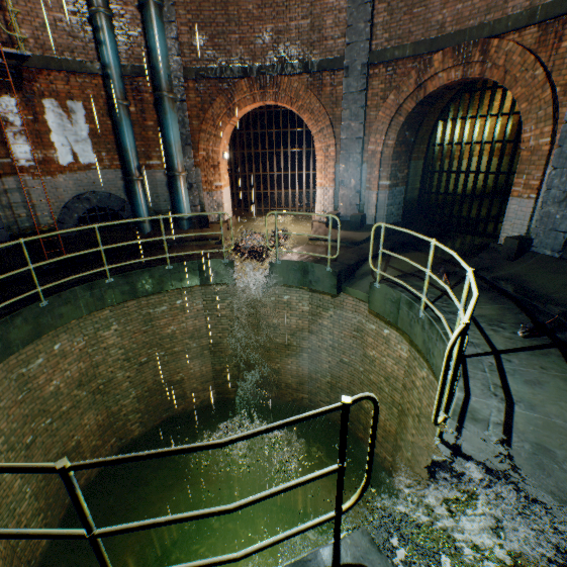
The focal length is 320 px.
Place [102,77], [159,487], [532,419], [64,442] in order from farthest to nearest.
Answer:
[159,487] → [102,77] → [64,442] → [532,419]

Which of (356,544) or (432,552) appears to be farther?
(432,552)

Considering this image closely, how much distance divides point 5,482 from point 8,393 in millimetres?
1595

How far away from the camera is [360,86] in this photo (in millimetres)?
9322

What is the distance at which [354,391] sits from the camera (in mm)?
8867

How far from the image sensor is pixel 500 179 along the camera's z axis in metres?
16.5

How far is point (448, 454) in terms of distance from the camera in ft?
9.59

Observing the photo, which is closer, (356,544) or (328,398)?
(356,544)

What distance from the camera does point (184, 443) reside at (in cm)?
1066

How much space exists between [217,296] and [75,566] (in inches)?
293

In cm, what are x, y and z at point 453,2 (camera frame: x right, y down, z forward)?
(386, -636, 771)

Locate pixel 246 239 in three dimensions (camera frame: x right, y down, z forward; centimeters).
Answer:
(-133, -155, 1154)

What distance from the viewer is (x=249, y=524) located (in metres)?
12.3

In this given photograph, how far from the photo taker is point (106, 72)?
29.6 feet

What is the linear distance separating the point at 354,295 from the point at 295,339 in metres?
2.60

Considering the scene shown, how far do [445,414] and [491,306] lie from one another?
11.4 feet

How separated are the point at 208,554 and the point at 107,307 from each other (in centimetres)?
1020

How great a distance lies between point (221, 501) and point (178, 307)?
861 cm

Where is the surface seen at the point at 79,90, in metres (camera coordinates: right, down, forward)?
(-5.62, -5.29, 9.14)

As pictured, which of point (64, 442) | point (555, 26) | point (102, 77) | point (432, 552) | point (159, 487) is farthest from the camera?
point (159, 487)

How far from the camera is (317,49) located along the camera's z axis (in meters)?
9.64

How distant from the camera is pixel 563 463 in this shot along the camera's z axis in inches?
108

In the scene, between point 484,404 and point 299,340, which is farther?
point 299,340
